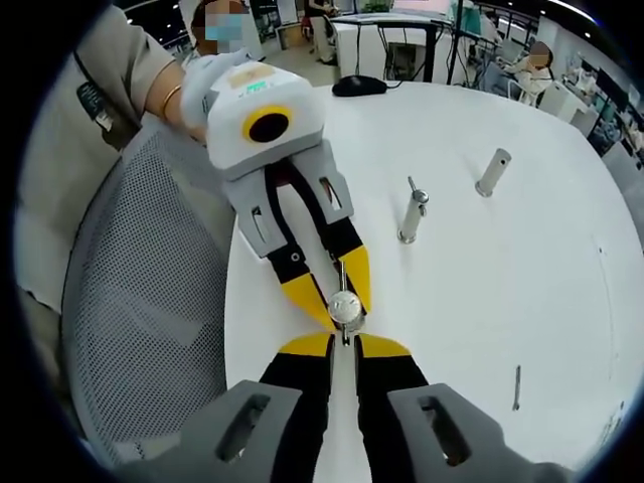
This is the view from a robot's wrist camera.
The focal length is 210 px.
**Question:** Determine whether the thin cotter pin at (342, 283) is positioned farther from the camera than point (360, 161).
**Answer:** Nope

